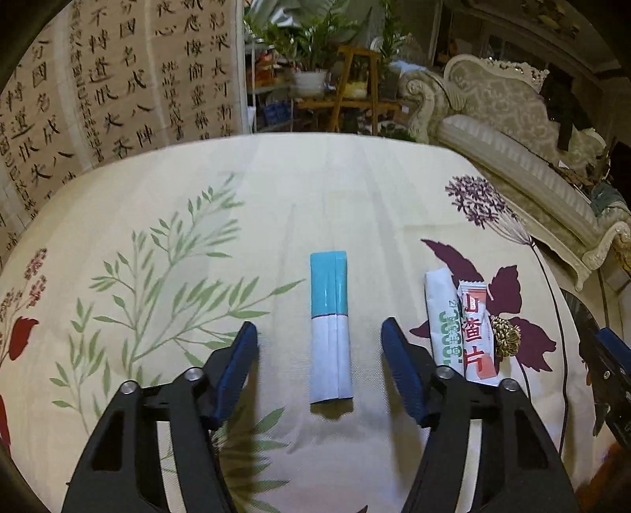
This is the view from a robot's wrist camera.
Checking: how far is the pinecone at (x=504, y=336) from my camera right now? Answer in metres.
0.112 m
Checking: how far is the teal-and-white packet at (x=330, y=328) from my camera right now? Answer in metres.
0.122 m
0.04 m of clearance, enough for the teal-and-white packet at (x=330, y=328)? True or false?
true
